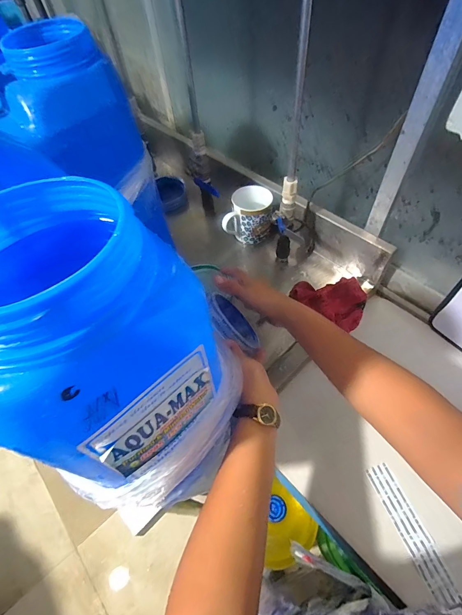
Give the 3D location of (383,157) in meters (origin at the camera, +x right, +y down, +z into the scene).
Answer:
(0.274, -0.270, 0.568)

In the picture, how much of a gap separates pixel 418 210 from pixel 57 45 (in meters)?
0.585

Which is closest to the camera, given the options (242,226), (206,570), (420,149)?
(206,570)

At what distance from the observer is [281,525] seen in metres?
0.864

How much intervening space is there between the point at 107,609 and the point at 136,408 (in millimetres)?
1312

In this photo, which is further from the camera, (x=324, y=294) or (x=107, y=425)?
(x=324, y=294)

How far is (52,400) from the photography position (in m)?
0.166

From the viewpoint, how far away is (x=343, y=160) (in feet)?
2.072

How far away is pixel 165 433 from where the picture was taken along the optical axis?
27.6 centimetres

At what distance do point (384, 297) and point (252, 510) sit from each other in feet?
1.775

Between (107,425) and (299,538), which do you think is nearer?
(107,425)

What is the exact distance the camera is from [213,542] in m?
0.290

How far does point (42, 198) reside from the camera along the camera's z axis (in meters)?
0.210

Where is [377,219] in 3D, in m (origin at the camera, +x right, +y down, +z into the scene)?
(0.278, -0.167, 0.600)

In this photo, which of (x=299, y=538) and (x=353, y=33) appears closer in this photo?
(x=353, y=33)

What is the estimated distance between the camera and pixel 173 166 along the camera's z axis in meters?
0.938

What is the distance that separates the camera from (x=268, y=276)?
0.724m

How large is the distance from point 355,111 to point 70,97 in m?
0.454

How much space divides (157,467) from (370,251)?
1.697 ft

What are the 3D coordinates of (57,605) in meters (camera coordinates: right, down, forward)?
(-0.576, 0.989, 1.051)

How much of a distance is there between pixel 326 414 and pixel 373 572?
212 millimetres

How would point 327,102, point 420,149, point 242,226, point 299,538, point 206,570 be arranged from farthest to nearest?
point 299,538, point 242,226, point 327,102, point 420,149, point 206,570

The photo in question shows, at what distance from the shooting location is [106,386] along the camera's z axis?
19.0 cm
